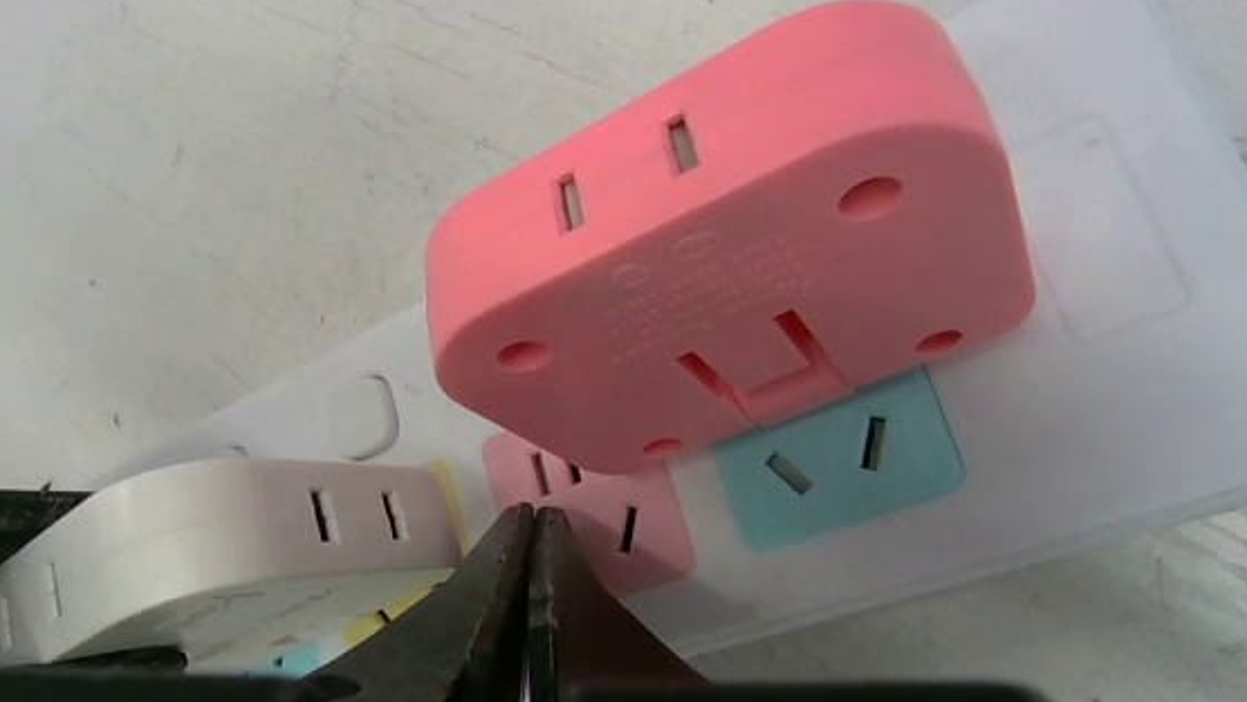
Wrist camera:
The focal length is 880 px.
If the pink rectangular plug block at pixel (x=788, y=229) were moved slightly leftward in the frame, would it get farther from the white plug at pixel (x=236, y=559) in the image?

no

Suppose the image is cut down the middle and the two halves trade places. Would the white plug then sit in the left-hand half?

no

